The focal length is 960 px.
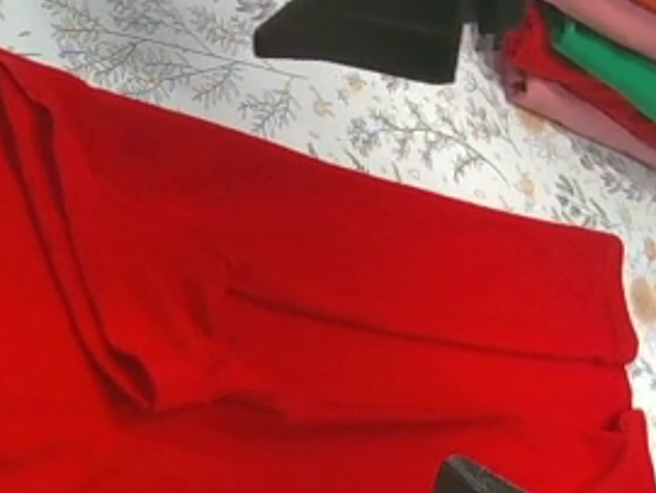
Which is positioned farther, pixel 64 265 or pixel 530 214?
pixel 530 214

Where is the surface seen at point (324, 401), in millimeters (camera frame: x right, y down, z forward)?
(-2, 78, 476)

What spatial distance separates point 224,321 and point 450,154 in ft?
0.83

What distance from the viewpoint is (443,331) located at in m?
0.57

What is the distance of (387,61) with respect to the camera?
39.5 centimetres

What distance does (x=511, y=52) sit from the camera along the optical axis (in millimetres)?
694

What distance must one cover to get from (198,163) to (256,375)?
10.6 centimetres

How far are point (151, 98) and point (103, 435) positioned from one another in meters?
0.17

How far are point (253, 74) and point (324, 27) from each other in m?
0.14

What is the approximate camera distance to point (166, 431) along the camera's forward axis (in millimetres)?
402

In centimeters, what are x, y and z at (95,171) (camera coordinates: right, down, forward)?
(-10.2, -3.3, 41.4)

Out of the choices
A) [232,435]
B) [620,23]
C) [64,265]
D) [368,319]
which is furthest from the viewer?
[620,23]

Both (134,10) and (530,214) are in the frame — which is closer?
(134,10)

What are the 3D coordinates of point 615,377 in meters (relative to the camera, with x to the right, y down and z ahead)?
(0.201, 0.094, 0.701)

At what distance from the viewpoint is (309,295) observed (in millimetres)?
495

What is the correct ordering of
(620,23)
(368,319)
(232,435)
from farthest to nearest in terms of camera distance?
(620,23), (368,319), (232,435)

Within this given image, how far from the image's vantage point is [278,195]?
501mm

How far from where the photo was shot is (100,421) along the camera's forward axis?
37.9 cm

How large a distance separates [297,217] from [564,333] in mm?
248

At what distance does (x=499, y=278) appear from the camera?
634 millimetres

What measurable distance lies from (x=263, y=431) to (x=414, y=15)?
19.4 centimetres

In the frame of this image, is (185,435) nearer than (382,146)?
Yes

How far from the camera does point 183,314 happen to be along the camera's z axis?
1.379 ft
